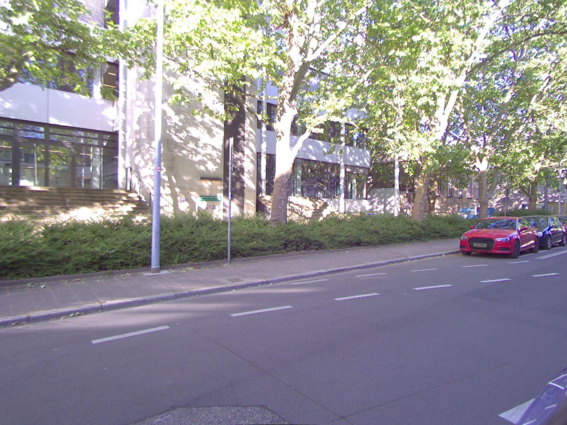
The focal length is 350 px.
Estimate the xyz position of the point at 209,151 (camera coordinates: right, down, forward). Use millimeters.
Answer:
(-3790, -3014, 17920)

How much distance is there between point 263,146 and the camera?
70.2 feet

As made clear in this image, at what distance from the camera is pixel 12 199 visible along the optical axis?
12535 mm

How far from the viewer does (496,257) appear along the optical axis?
1217 cm

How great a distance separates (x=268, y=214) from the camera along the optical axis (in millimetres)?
12337

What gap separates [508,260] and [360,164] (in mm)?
23545

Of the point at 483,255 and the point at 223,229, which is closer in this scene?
the point at 223,229

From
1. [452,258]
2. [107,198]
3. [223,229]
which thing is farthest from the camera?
[107,198]

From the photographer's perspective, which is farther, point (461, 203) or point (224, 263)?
point (461, 203)

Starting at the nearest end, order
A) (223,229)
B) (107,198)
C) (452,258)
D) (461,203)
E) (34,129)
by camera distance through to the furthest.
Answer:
(223,229) → (452,258) → (107,198) → (34,129) → (461,203)

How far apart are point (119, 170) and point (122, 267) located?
9.64 metres

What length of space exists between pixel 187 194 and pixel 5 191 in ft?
23.2

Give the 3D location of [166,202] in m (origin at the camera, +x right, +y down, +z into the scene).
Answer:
(-5.53, -0.48, 16.55)

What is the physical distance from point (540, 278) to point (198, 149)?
14531mm

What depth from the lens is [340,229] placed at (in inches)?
519

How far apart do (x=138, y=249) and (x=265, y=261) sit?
329 cm

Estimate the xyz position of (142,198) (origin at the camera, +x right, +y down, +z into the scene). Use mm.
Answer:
(-6658, -652, 16431)

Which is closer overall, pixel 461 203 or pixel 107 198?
pixel 107 198

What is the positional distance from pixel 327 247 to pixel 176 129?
374 inches

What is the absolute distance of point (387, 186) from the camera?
43.7 meters

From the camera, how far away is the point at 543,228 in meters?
15.5

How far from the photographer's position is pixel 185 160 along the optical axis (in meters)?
17.1

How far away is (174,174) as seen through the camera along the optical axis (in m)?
16.7
